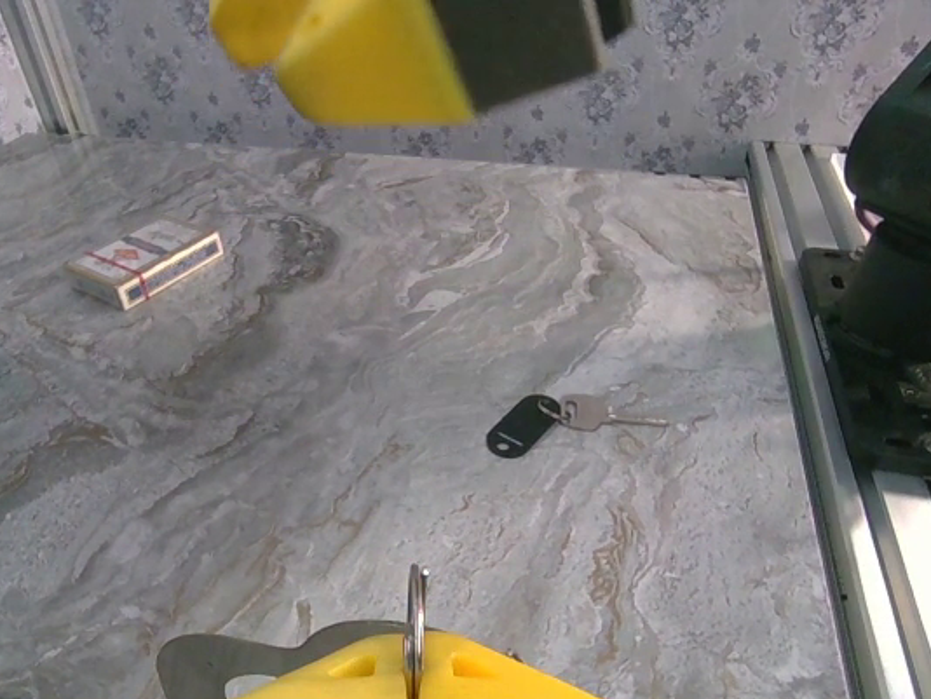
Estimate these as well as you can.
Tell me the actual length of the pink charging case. I can't see the pink charging case here.
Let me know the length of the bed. I don't see any bed in this image.
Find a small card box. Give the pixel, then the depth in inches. (147, 262), 17.8 in
